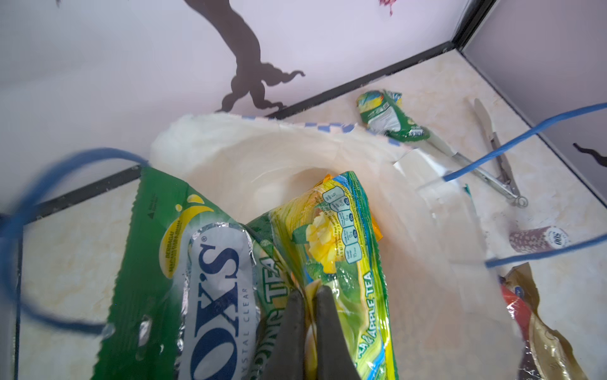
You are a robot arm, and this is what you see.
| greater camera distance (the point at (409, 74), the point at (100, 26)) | the point at (409, 74) |
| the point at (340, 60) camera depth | 52 cm |
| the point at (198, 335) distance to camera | 9 cm |
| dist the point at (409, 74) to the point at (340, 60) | 20 cm |
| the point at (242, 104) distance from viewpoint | 49 cm |
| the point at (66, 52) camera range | 29 cm |
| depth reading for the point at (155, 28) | 31 cm |
